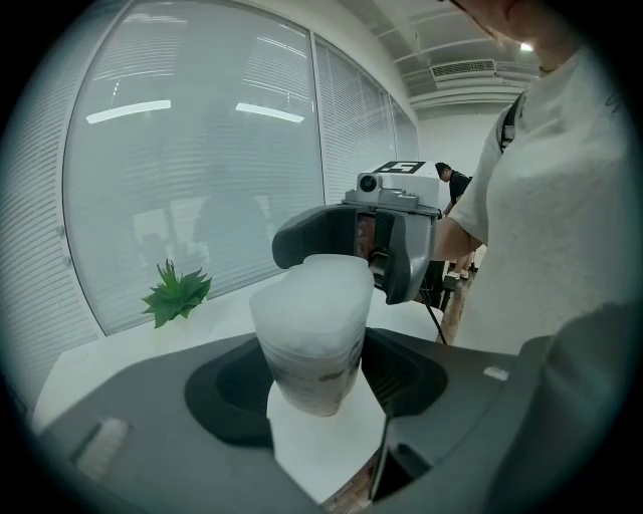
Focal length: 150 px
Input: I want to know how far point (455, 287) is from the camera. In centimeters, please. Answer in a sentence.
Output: The estimated depth of point (455, 287) from the camera is 68.6 centimeters.
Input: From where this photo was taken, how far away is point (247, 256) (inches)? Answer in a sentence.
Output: The depth of point (247, 256) is 22.5 inches.
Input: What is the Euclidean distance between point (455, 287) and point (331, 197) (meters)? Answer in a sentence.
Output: The real-world distance between point (455, 287) and point (331, 197) is approximately 0.876 meters.
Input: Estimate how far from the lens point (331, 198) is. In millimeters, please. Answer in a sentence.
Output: Relative to the camera, point (331, 198) sits at a depth of 802 millimeters.
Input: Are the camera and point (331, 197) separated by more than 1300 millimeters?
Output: nope
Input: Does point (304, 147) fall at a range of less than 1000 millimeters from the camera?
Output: yep
